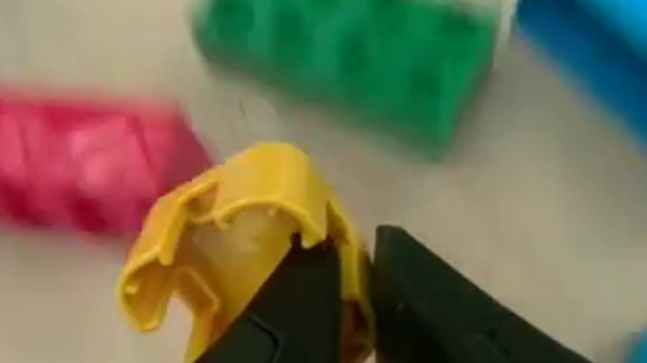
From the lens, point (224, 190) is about 10.6 centimetres away.
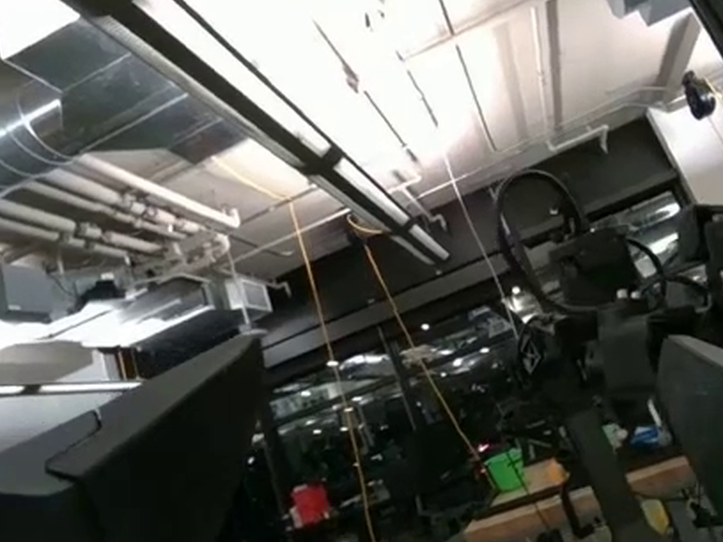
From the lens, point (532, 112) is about 452.8 centimetres away.
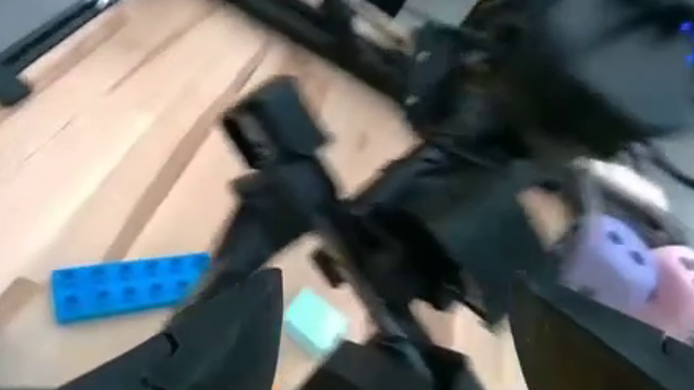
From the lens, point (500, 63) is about 20.3 centimetres away.
